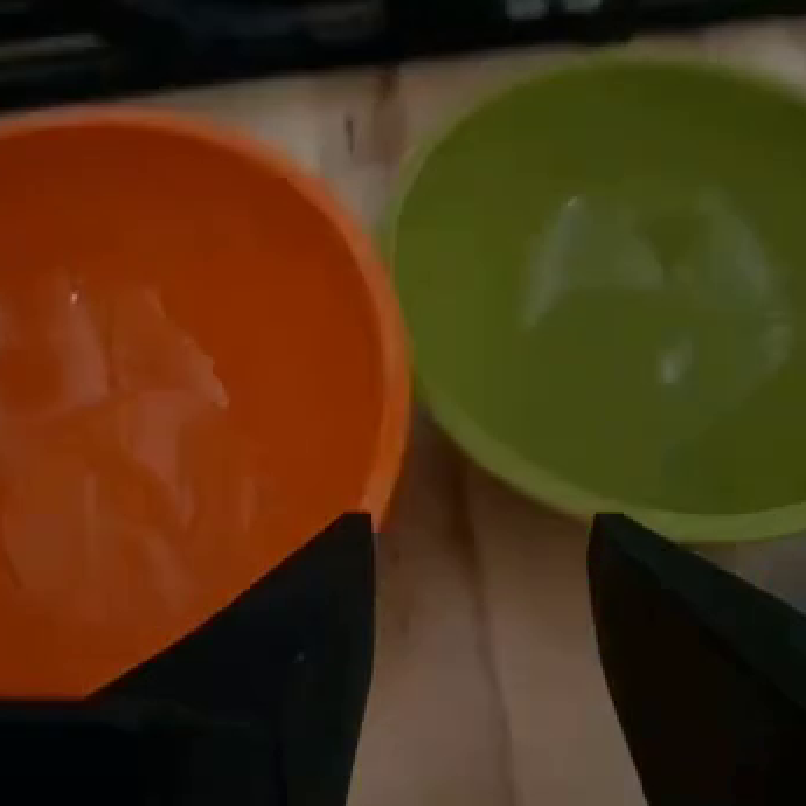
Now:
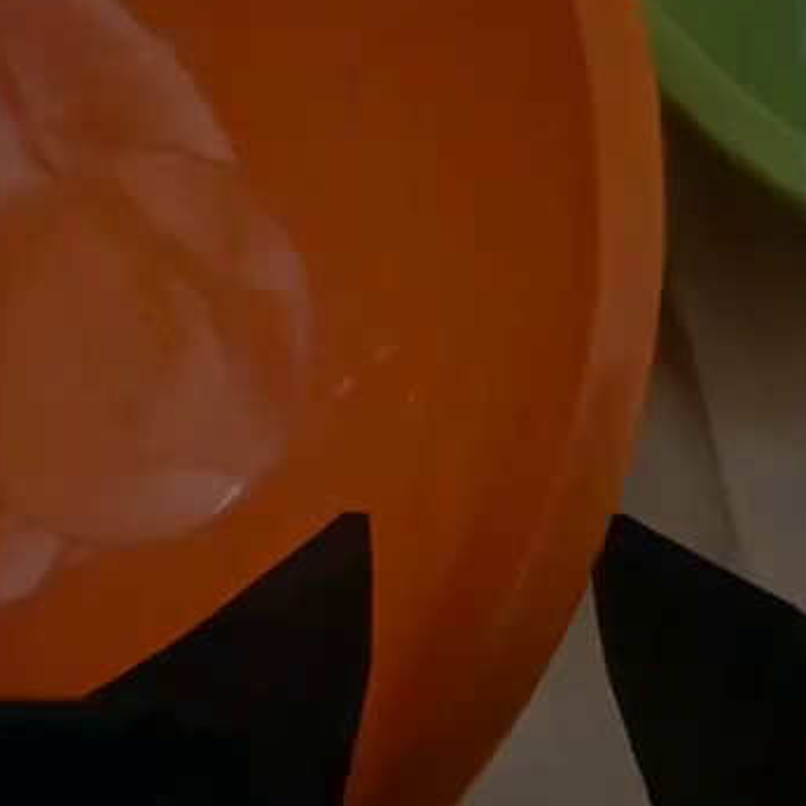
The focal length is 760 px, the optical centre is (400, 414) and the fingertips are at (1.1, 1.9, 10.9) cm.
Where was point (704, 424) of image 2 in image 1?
[482, 605]
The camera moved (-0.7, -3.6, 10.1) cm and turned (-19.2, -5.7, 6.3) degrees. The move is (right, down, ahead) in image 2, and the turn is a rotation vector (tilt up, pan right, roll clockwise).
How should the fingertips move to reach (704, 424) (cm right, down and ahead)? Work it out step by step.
In image 1: (482, 605)
Lens distortion: small
With the camera's turn undone = (482, 605) rotated by (19.2, 5.7, -6.3) degrees = (564, 333)
Disparity in x = 564 - 704 = -140 px
Pixels from centre = 564 - 400 = 164 px
Depth = (focal length · move right - pixels from centre · move ahead) / disparity = (760 · (-0.7) - 164 · 10.1) / (-140) = (-532 - 1656.4) / (-140) = -2188.4 / (-140) = 15.6 cm
Right of the camera = (x - centre x) · depth / focal length = (704 - 400) · 15.6 / 760 = 6.2 cm
Down from the camera = (y - centre y) · depth / focal length = (424 - 414) · 15.6 / 760 = 0.2 cm
Offset = (right, down, depth) - fingertips = (6.2, 0.2, 15.6) - (1.1, 1.9, 10.9) = (5.1, -1.7, 4.7) cm
Would the fingertips close on that exact spot? no
